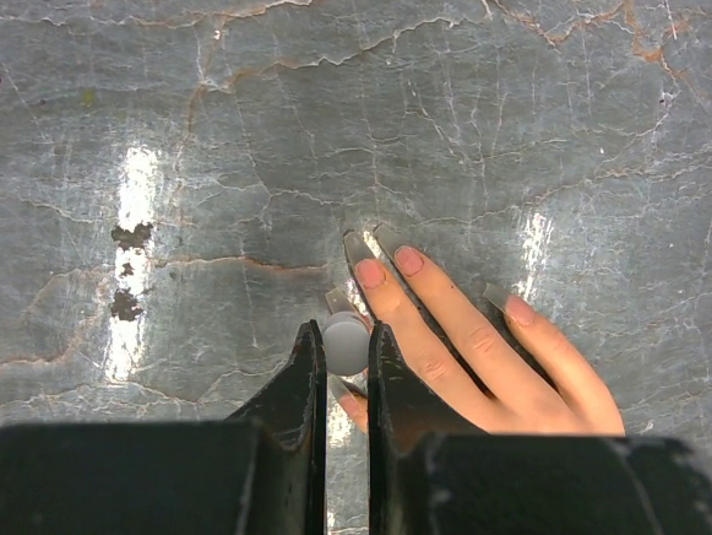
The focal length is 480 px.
Q1. Work out how far the surface at x=569, y=252 is from the camera's viewpoint. Use mm.
A1. 215 mm.

Q2. Tell me how far into the scene the surface at x=168, y=157 sits, measured from the camera. Use mm.
A2. 167 mm.

Q3. From where this photo was taken, how far away is the surface at x=471, y=255 in mm?
A3. 203 mm.

Q4. Tell me the distance from the camera to the surface at x=275, y=290. Use mm.
A4. 185 mm.

